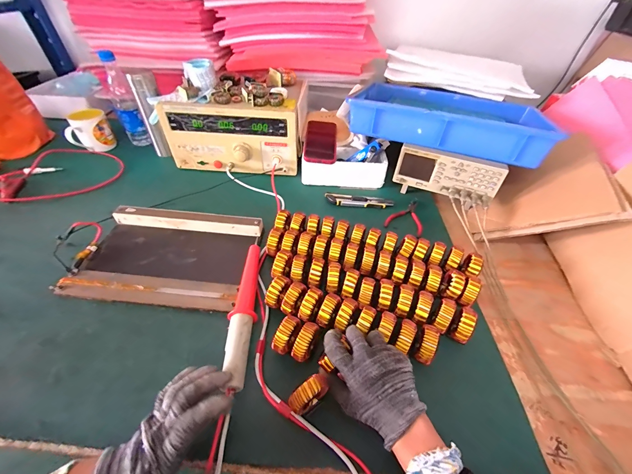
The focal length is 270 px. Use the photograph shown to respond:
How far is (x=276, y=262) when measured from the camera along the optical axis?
1.481 ft

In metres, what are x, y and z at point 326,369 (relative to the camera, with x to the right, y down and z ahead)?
(0.014, 0.171, 0.352)

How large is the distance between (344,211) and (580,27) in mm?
1031

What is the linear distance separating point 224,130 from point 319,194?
0.265m

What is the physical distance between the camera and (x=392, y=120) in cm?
57.7

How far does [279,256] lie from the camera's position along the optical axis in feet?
1.493

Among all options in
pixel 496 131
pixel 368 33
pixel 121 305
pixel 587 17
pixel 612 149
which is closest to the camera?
pixel 121 305

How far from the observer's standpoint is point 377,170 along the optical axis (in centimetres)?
66.9

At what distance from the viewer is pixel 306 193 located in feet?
2.174

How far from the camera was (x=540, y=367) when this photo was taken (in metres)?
0.400

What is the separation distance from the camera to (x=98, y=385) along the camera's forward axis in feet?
1.155

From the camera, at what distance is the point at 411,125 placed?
574mm

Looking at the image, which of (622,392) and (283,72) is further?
(283,72)

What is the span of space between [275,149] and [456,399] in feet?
1.948

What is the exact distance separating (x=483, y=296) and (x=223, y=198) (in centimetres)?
56.2

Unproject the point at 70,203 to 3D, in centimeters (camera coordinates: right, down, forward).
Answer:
(-54.1, -7.3, 59.9)

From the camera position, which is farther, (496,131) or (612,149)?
(612,149)

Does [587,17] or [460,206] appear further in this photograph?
[587,17]

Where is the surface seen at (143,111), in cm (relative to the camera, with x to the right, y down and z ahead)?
(-43.3, -31.5, 68.3)

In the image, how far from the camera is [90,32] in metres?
0.786

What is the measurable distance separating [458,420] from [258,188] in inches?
22.14

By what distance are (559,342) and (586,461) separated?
16.2cm

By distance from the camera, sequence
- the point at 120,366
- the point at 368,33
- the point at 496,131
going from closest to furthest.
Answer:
the point at 120,366 < the point at 496,131 < the point at 368,33
